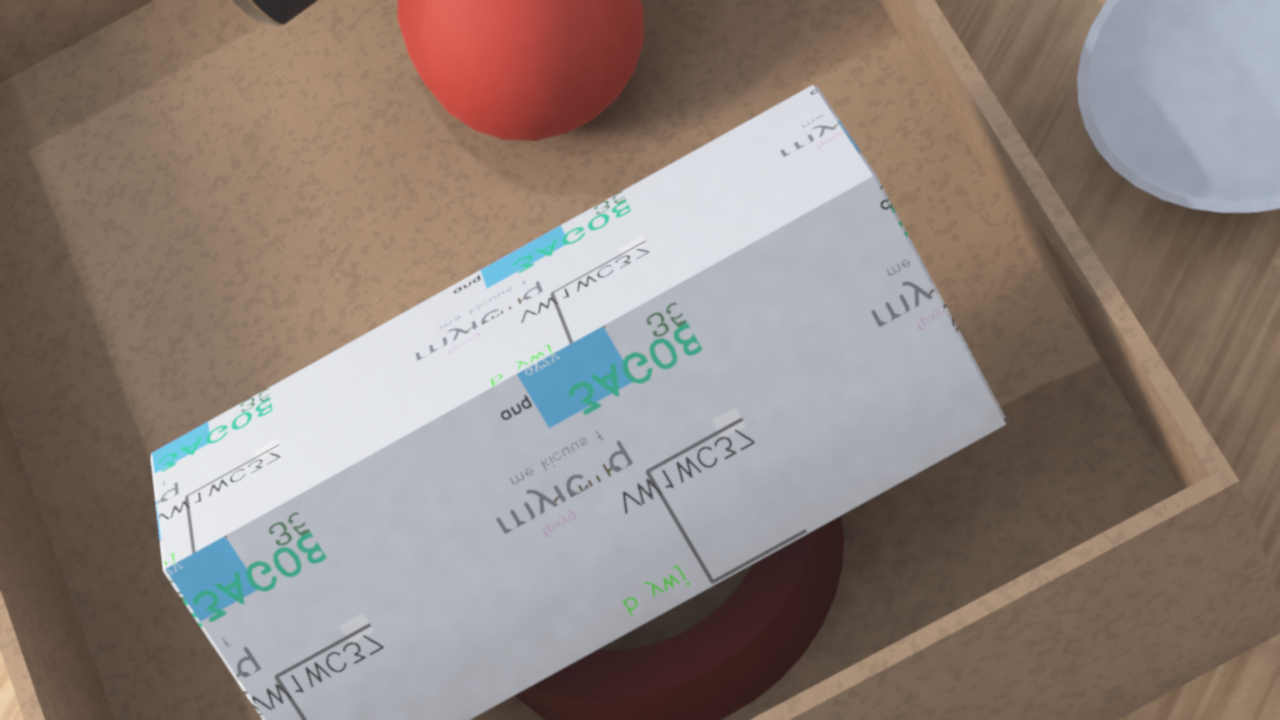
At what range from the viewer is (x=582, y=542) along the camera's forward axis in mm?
922

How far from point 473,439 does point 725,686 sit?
110 millimetres

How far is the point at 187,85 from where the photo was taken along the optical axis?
1163 millimetres

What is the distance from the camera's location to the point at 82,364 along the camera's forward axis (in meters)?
1.11

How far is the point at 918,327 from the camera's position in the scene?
915mm

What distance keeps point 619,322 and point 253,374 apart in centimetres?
22.0

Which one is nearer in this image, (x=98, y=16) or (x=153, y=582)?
(x=153, y=582)

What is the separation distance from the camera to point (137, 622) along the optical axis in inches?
41.55

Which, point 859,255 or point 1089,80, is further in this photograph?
point 1089,80

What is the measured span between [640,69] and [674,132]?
0.093ft

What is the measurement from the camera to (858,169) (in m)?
0.90

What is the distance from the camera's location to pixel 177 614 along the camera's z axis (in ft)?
3.45

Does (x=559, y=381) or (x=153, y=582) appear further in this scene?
(x=153, y=582)

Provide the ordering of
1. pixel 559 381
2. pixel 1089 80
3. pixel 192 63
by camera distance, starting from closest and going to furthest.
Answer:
pixel 559 381 < pixel 1089 80 < pixel 192 63

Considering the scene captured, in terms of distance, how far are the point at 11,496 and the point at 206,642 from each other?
7.2 centimetres

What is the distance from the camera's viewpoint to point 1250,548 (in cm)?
91.0

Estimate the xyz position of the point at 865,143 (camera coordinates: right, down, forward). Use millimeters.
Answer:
(65, -63, 1068)

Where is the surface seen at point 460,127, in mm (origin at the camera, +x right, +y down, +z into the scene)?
(-54, -71, 1119)

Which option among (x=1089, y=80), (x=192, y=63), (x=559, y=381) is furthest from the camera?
(x=192, y=63)

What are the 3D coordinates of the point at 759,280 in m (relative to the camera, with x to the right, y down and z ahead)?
(0.029, -0.019, 0.903)

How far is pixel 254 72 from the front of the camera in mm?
1157

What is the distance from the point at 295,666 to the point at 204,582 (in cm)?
3.3

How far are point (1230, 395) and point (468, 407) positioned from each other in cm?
21.7
